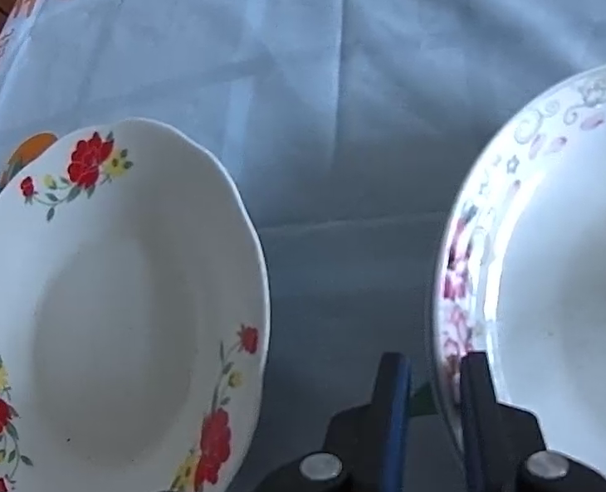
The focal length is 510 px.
Depth check: is point [295, 430] in front of point [41, 101] from the camera's point of view? Write 1 for yes and 0 for no.
1

Give me the depth of point [97, 394].
198 millimeters

In this picture, how far from the camera is point [286, 167]?
205 millimeters

What's the distance to point [313, 60] from the camera position?
219 millimeters

whats closer to the camera point [237, 420] or point [49, 426]
Point [237, 420]

how far is point [313, 60] from point [237, 420] in real life
155 millimeters

